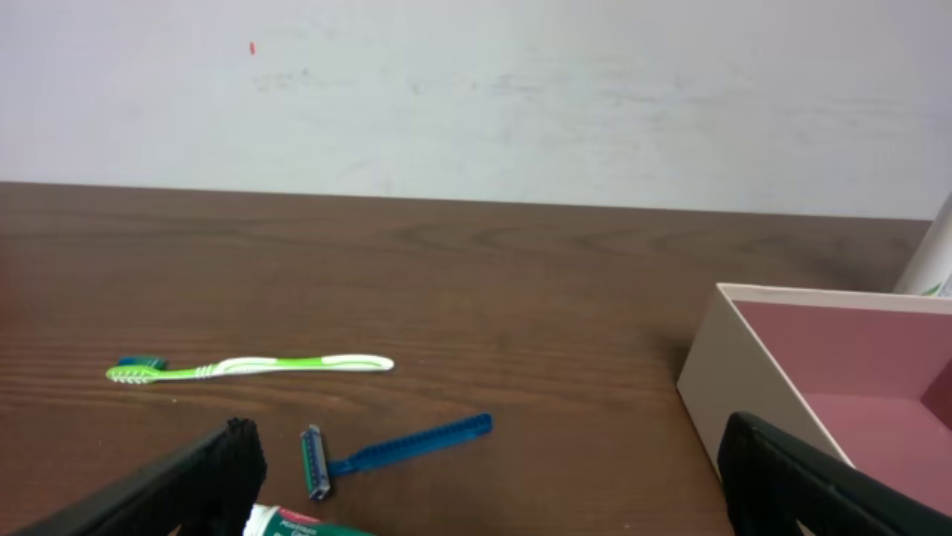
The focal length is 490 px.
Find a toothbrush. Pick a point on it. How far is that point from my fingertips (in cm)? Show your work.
Where the fingertips would meet: at (475, 440), depth ≈ 9.5 cm
Toothbrush: at (143, 371), depth ≈ 32.7 cm
Ahead = object depth - fingertip depth = 32.7 - 9.5 = 23.2 cm
Right of the fingertips ≈ -22.9 cm
Down from the fingertips ≈ 3.6 cm
Total distance = √(ahead² + right² + down²) = √(23.2² + (-22.9)² + 3.6²) = 32.8 cm
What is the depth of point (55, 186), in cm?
57.2
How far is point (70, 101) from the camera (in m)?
0.535
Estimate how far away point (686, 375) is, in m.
0.341
